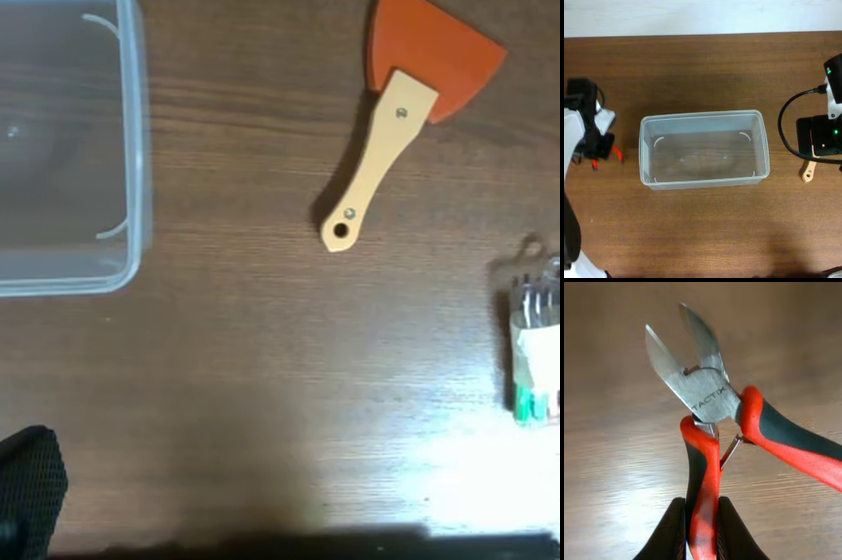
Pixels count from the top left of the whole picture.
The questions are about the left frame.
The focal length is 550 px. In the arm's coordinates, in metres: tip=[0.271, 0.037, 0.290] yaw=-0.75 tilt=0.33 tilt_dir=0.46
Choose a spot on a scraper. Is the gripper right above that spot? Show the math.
Scraper: pixel (401, 121)
Where the gripper would land: (272, 252)
Error right in the image ≈ 0.087 m
Error up in the image ≈ 0.091 m
Image right, in the arm's axes = (cos(yaw), sin(yaw)) = (cos(-0.75), sin(-0.75)) = (0.732, -0.682)
Image up, in the arm's axes = (-sin(yaw), cos(yaw)) = (0.682, 0.732)
Move = error right × image right + error up × image up = 0.087 × (0.732, -0.682) + 0.091 × (0.682, 0.732) = (0.126, 0.007) m
Goal = tip + move = (0.271, 0.037) + (0.126, 0.007) = (0.397, 0.044) m
Length of the move = √(0.126² + 0.007²) = 0.126 m
Lined up (within 0.02 m)? 0.126 ≥ 0.02, so no
